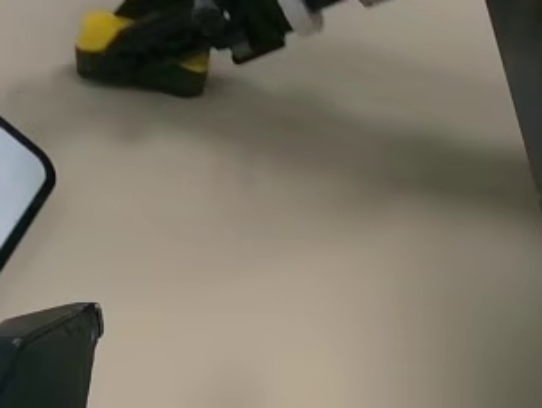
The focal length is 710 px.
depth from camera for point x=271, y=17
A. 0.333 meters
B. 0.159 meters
A.
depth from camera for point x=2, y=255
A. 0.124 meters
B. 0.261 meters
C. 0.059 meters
B.
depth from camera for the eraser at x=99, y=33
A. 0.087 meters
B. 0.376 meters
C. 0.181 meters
B.
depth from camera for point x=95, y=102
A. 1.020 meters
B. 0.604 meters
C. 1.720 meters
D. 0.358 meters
D.
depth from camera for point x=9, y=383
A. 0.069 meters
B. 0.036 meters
A.
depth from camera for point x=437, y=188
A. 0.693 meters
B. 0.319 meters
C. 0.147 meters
B.
